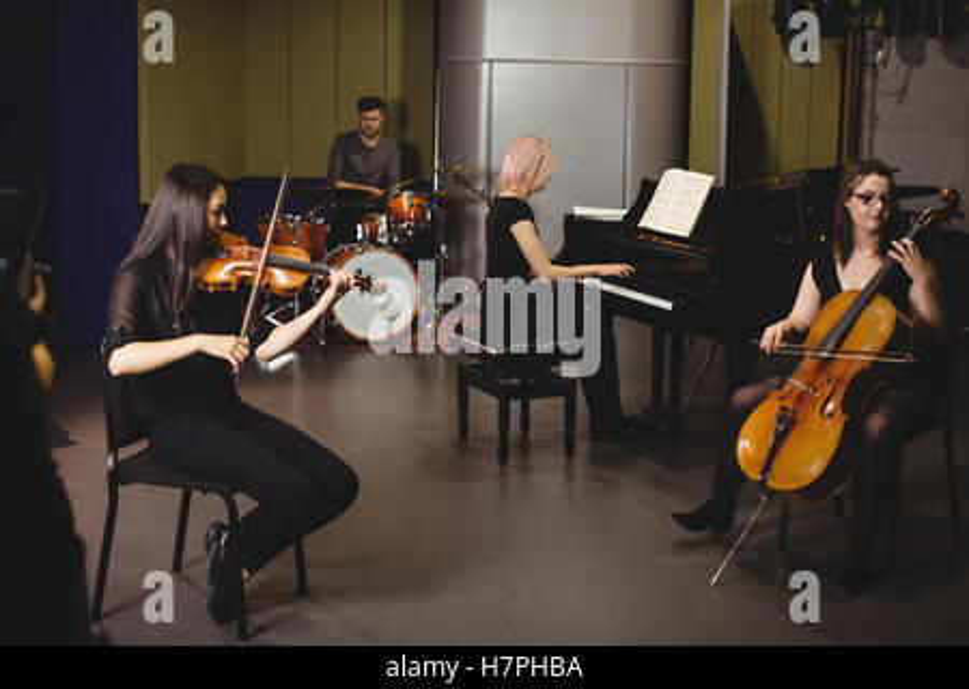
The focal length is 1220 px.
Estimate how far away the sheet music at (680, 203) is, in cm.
471.5
